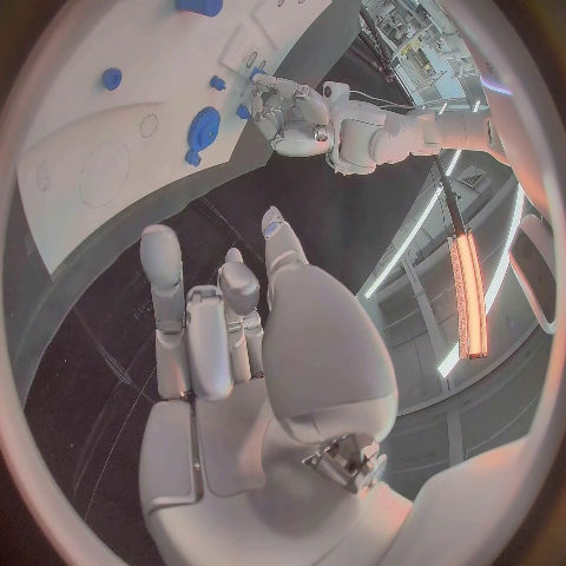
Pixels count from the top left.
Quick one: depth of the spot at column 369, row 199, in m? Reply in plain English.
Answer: I'd say 1.01 meters.
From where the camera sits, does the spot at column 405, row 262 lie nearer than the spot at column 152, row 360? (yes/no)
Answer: No.
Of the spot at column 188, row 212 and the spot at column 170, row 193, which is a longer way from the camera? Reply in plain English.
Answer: It's the spot at column 188, row 212.
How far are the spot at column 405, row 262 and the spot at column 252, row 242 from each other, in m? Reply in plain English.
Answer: I get 2.66 meters.
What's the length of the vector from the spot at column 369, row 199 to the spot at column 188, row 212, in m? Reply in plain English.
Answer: It comes to 1.19 meters.
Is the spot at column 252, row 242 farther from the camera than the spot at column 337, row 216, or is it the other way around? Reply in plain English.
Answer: The spot at column 337, row 216 is farther.
